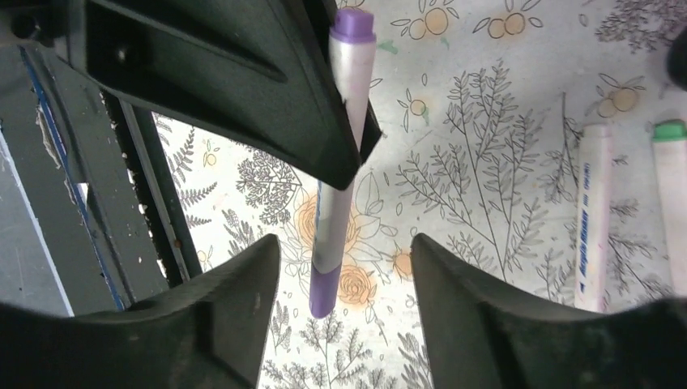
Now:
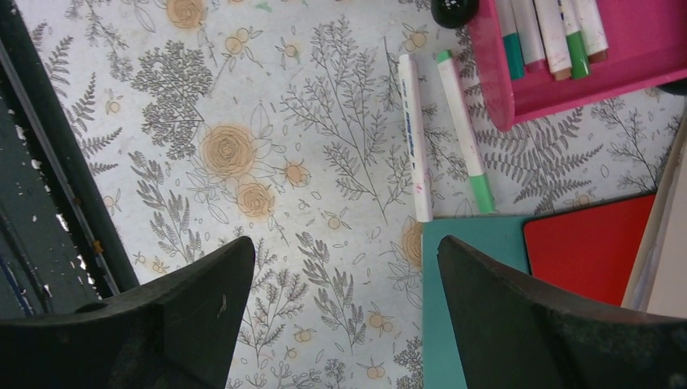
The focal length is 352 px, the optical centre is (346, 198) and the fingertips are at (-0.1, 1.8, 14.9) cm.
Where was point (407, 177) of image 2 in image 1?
[566, 296]
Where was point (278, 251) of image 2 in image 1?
[374, 347]
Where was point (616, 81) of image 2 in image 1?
out of view
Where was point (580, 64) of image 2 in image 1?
out of view
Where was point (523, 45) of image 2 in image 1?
out of view
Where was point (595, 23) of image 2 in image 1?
out of view
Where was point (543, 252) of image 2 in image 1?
out of view
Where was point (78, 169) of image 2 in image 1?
[179, 213]
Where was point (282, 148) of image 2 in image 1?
[392, 231]
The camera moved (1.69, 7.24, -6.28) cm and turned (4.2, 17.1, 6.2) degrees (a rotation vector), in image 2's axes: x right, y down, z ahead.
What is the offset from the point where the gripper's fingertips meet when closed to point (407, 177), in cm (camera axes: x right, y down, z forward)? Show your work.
Match in image 1: (566, 296)
Lens distortion: small
Without the rotation = (566, 296) rotated by (-4.2, -17.1, -6.2) degrees = (452, 293)
Disparity in y = 293 − 177 = 116 px
Pixels from centre = 293 − 198 = 95 px
Depth = (focal length × move down − pixels from centre × move ahead) / disparity = (352 × 7.24 − 95 × (-6.28)) / 116 = (2548.48 − (-596.6)) / 116 = 3145.08 / 116 = 27.1 cm
Right of the camera = (x − centre x) × depth / focal length = (407 − 346) × 27.1 / 352 = 4.7 cm
Down from the camera = (y − centre y) × depth / focal length = (177 − 198) × 27.1 / 352 = -1.6 cm
Offset = (right, down, depth) − fingertips = (4.7, -1.6, 27.1) − (-0.1, 1.8, 14.9) = (4.8, -3.4, 12.2) cm
Between the fingers? no
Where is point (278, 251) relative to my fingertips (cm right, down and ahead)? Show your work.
Match in image 1: (374, 347)
Lens distortion: small
Without the rotation = (374, 347) rotated by (-4.2, -17.1, -6.2) degrees = (285, 383)
Disparity in y = 383 − 251 = 132 px
Pixels from centre = 383 − 198 = 185 px
Depth = (focal length × move down − pixels from centre × move ahead) / disparity = (352 × 7.24 − 185 × (-6.28)) / 132 = (2548.48 − (-1161.8)) / 132 = 3710.28 / 132 = 28.1 cm
Right of the camera = (x − centre x) × depth / focal length = (278 − 346) × 28.1 / 352 = -5.4 cm
Down from the camera = (y − centre y) × depth / focal length = (251 − 198) × 28.1 / 352 = 4.2 cm
Offset = (right, down, depth) − fingertips = (-5.4, 4.2, 28.1) − (-0.1, 1.8, 14.9) = (-5.3, 2.4, 13.2) cm
Between the fingers? no
